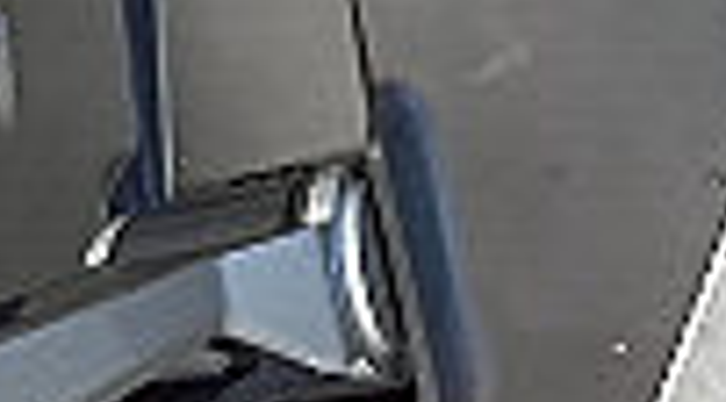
How far is the spot at (636, 312) from where the picture was taken? Round it.
37 cm
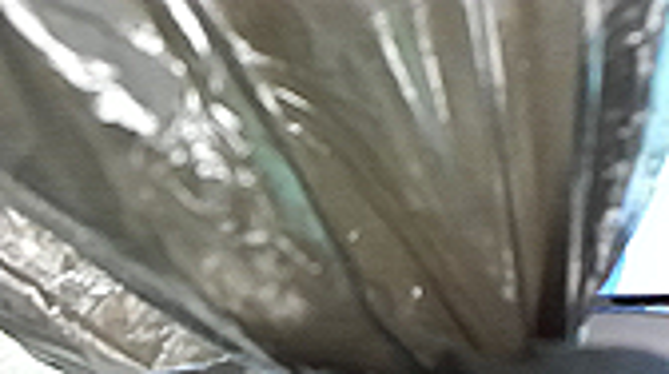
How far is the spot at (17, 133) from where the picture was taken? Round it.
9 cm
